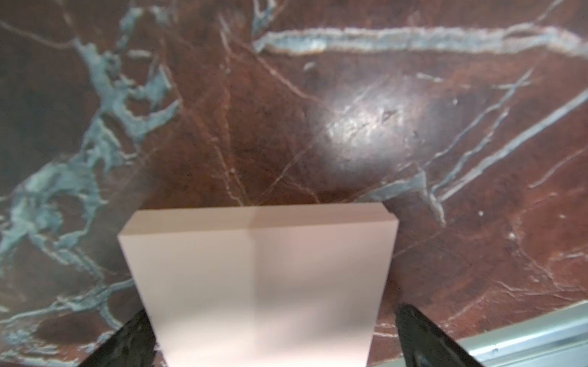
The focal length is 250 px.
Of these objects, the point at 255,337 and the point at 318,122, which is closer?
the point at 318,122

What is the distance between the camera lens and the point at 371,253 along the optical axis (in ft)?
0.246

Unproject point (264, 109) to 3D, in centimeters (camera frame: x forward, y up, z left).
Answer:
(6.3, 1.8, 0.8)

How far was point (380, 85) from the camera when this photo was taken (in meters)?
0.064

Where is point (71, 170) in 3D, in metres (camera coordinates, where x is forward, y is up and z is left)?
(0.065, 0.004, 0.063)

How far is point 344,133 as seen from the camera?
6.9 centimetres

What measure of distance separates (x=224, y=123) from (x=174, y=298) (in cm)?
5.3

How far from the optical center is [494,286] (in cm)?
10.5

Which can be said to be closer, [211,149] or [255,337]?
[211,149]

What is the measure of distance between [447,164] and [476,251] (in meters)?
0.039

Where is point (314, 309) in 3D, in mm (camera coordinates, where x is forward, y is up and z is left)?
(84, -39, -6)

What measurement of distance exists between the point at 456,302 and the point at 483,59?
0.088 meters

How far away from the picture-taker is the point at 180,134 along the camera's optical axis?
0.064m

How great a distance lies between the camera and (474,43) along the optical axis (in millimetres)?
62

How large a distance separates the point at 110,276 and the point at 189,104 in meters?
0.066

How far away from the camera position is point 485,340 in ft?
0.398

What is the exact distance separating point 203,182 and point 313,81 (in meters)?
0.041

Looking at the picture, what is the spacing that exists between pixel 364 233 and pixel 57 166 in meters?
0.088

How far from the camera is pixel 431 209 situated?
0.084 m

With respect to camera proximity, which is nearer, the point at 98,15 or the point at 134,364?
the point at 98,15

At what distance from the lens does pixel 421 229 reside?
0.087m
